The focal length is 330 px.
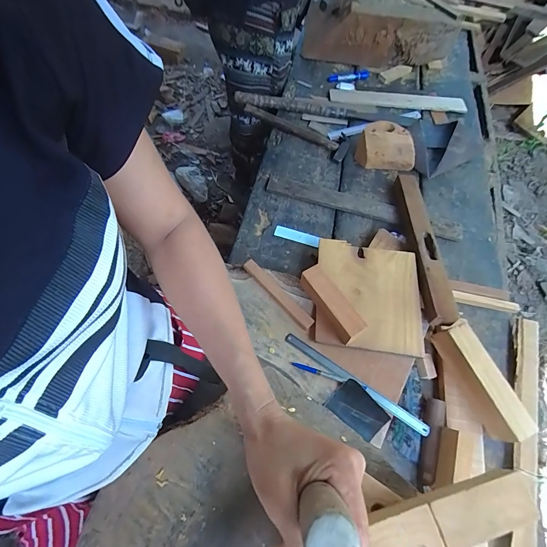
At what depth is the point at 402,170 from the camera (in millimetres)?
888

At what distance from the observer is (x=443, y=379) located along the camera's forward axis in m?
0.637

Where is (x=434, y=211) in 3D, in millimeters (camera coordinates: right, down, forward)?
(422, -163, 853)

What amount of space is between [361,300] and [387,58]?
860mm

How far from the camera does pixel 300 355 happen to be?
0.634m

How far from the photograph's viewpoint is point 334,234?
823 mm

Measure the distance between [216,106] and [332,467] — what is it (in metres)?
1.954

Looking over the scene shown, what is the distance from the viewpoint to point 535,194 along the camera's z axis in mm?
1621

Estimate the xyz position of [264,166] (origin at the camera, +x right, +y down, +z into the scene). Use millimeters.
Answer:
(-24, -289, 882)

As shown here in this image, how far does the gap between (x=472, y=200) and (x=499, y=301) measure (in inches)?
11.91

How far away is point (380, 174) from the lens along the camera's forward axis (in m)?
0.903

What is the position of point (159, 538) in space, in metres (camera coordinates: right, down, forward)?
(-0.124, 0.287, 0.352)

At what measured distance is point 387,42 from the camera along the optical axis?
98.6cm

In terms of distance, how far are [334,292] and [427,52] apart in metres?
0.879

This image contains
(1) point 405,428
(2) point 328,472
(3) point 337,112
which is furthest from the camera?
(3) point 337,112

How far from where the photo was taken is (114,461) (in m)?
0.340

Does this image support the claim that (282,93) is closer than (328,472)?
No

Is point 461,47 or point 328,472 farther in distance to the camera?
point 461,47

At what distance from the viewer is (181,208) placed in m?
0.316

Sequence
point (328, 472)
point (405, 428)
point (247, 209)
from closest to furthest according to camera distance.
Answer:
point (328, 472) < point (405, 428) < point (247, 209)

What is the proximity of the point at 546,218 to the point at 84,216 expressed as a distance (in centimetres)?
201.7

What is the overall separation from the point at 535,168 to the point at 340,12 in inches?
55.63

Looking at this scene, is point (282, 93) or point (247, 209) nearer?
point (247, 209)
